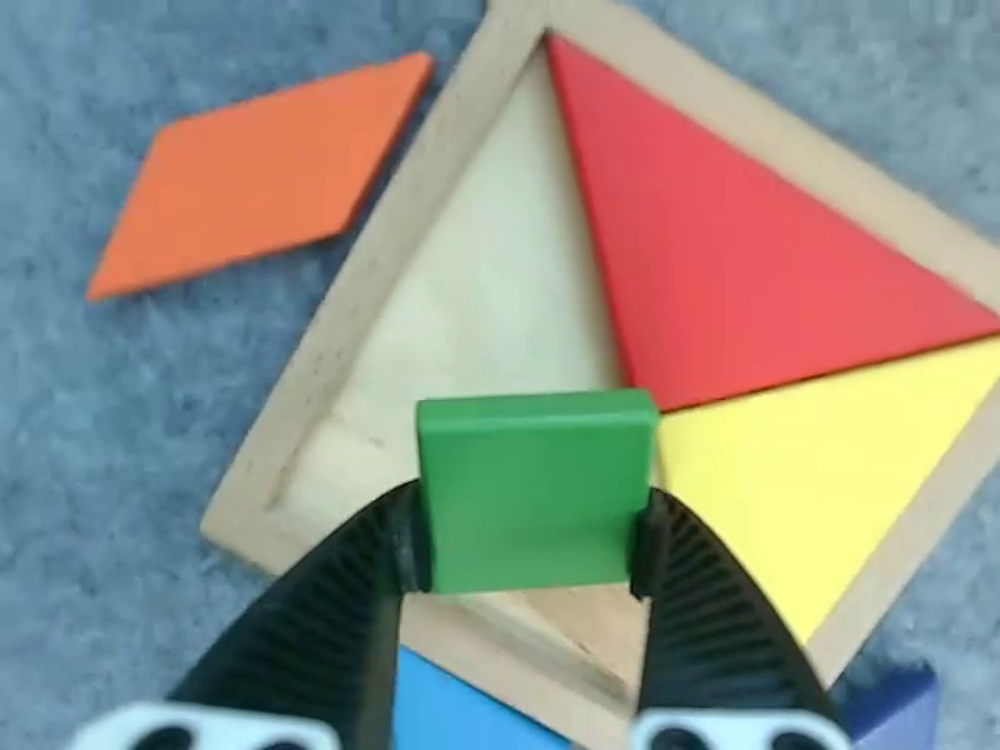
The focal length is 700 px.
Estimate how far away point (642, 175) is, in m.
0.12
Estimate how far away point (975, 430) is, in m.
0.13
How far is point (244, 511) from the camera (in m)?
0.13
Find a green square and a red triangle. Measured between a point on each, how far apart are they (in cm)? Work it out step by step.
Green square: at (533, 480), depth ≈ 10.8 cm
Red triangle: at (744, 288), depth ≈ 12.8 cm
Gap in the image plane ≈ 5.0 cm
Depth gap = 12.8 − 10.8 = 2.0 cm
Straight-line distance = √(gap in the image plane² + depth gap²) = √(5.0² + 2.0²) = 5.4 cm
